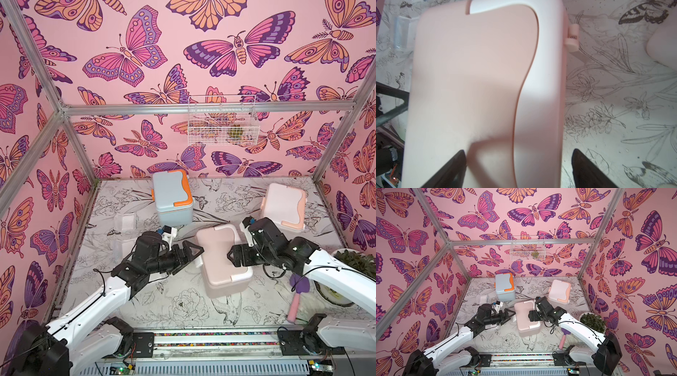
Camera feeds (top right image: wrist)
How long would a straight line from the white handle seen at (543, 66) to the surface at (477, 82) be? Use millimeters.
about 55 millimetres
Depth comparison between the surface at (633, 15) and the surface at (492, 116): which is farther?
the surface at (633, 15)
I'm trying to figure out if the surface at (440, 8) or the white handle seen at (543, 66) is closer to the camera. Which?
the white handle seen at (543, 66)
